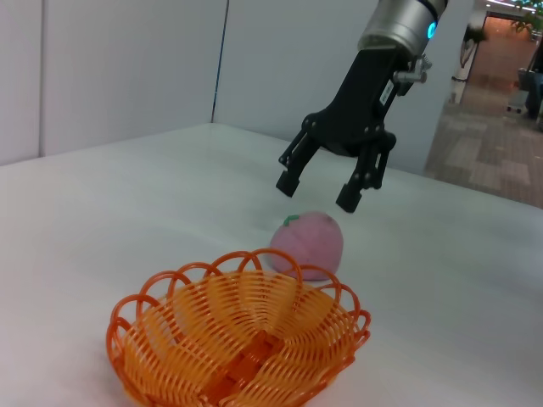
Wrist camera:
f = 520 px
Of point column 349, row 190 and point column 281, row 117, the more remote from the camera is point column 281, row 117.
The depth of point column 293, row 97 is 839 millimetres.
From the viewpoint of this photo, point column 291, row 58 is 821 millimetres away.
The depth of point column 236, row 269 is 416 millimetres.
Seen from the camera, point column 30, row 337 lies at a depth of 300 millimetres.
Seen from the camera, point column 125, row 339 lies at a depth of 262 millimetres.
